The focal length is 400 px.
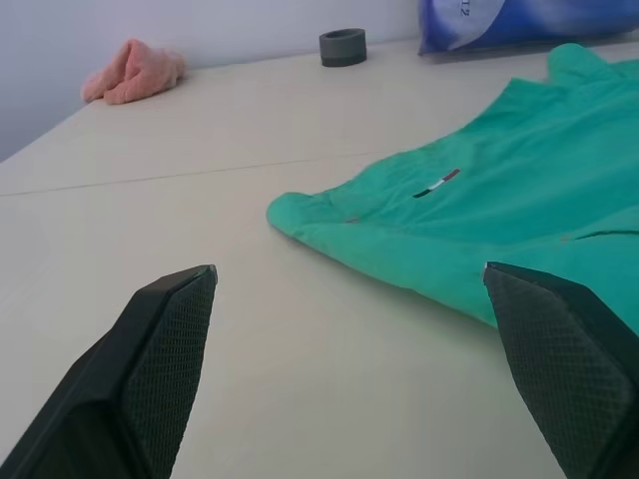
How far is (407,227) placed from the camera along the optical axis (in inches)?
8.49

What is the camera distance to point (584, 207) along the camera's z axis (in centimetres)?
20.0

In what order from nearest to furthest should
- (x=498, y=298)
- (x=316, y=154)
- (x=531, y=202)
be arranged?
1. (x=498, y=298)
2. (x=531, y=202)
3. (x=316, y=154)

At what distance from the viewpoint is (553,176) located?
235 millimetres

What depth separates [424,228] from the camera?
212 millimetres

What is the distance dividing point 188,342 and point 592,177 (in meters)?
0.23

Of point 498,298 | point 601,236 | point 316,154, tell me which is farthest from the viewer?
point 316,154

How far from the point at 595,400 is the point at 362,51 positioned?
554mm

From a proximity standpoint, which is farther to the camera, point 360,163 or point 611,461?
point 360,163

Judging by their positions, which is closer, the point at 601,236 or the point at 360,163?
the point at 601,236

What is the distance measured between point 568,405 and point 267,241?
0.631 ft

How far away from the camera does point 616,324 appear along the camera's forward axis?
6.5 centimetres

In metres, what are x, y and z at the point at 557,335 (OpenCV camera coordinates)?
(0.043, 0.017, 0.071)

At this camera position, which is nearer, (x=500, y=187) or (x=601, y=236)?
(x=601, y=236)

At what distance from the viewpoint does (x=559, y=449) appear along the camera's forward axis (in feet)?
0.23

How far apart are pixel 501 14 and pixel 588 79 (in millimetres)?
172

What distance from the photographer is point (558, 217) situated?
0.20 meters

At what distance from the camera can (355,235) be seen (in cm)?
20.0

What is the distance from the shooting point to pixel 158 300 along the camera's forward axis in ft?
0.24

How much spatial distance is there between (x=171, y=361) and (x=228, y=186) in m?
0.25

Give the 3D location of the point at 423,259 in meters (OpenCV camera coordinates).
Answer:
(0.046, 0.008, 0.174)

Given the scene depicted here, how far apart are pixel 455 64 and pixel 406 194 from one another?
0.31m

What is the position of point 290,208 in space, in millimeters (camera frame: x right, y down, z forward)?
(-18, -20, 244)
